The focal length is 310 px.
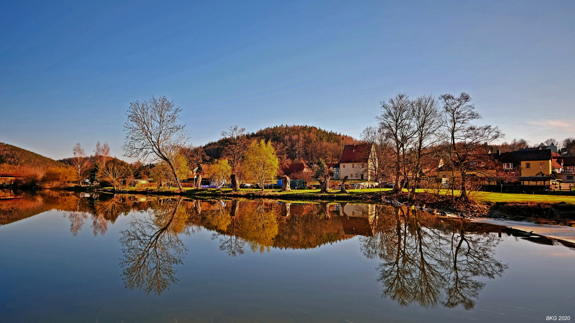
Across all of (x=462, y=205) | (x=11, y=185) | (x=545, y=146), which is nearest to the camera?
(x=462, y=205)

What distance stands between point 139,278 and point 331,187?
3253 cm

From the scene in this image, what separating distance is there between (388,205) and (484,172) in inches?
297

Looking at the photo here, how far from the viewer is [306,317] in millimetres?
5230

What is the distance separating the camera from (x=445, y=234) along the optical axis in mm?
12852

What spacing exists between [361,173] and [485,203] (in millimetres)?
33653

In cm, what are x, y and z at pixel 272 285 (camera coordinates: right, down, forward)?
(-34, 274, 676)

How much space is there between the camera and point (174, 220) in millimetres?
16406

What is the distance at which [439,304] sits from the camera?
19.9ft

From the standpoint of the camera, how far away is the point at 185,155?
49125 mm

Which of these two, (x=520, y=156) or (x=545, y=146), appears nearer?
(x=520, y=156)

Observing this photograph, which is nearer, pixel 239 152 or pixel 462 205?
pixel 462 205

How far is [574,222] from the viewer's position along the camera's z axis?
15.5 metres

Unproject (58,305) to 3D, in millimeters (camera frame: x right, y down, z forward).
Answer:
(-4198, 2644, 5621)

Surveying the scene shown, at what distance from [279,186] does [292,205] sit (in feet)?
65.8

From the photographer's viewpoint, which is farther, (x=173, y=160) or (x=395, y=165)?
(x=173, y=160)

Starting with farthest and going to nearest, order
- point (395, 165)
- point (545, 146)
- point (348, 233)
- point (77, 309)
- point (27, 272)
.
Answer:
point (545, 146) > point (395, 165) > point (348, 233) > point (27, 272) > point (77, 309)

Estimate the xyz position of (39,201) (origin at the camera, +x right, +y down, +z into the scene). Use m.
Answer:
(-22.68, 3.68, 28.03)

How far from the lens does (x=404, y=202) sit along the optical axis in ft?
86.7

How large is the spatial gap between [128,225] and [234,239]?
6.70 metres

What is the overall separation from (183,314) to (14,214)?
785 inches

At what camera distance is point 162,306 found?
5.64 meters

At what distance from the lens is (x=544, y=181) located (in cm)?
3609
